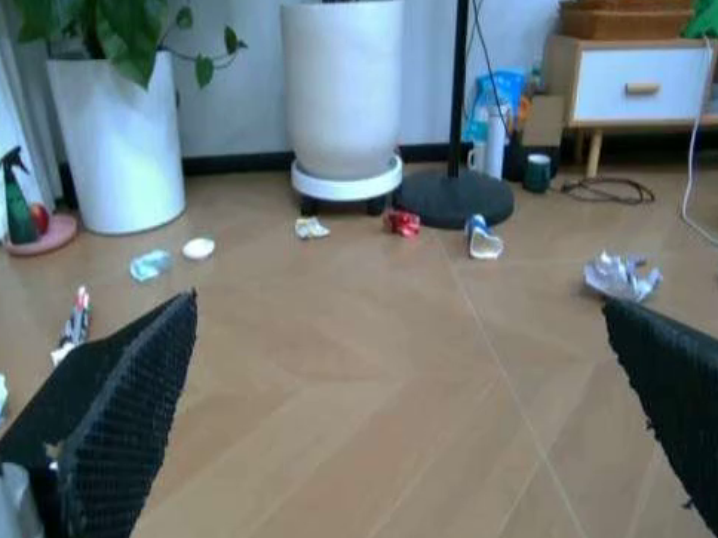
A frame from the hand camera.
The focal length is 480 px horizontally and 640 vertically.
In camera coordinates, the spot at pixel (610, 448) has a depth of 825 millimeters.
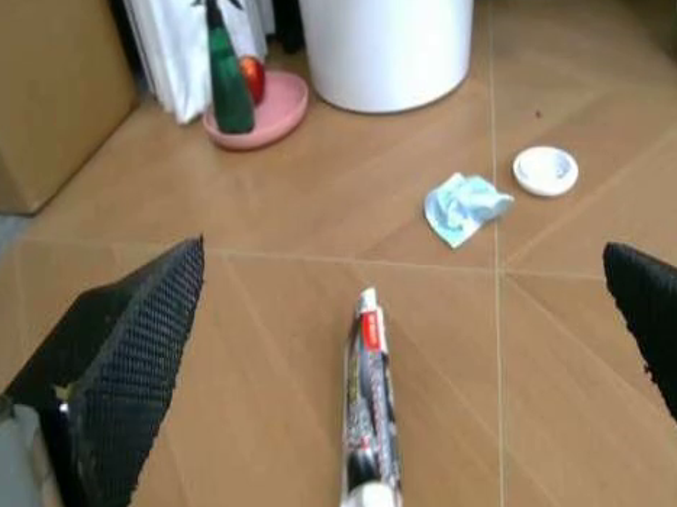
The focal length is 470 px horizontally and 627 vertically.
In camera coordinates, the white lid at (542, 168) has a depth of 714 millimeters.
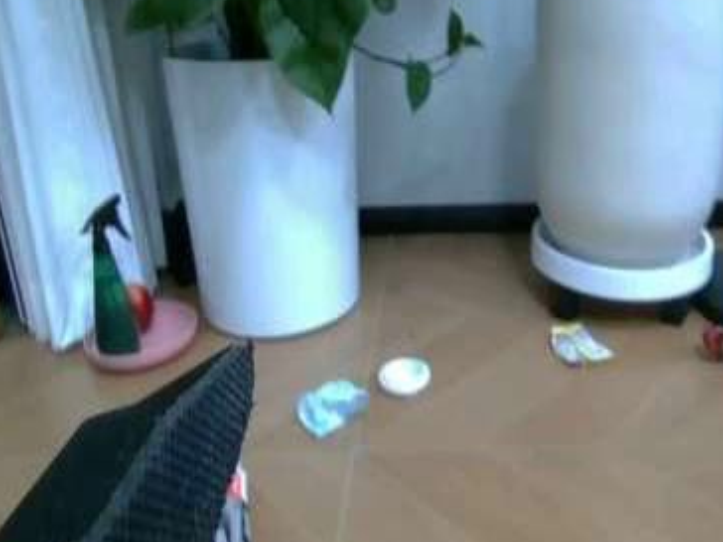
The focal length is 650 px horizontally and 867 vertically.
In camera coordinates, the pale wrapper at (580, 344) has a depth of 1209 millimeters.
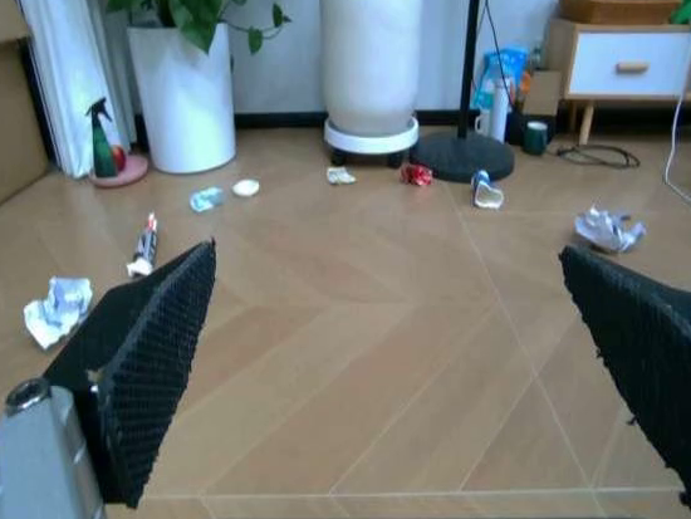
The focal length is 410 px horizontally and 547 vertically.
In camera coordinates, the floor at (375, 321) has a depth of 940 millimeters.
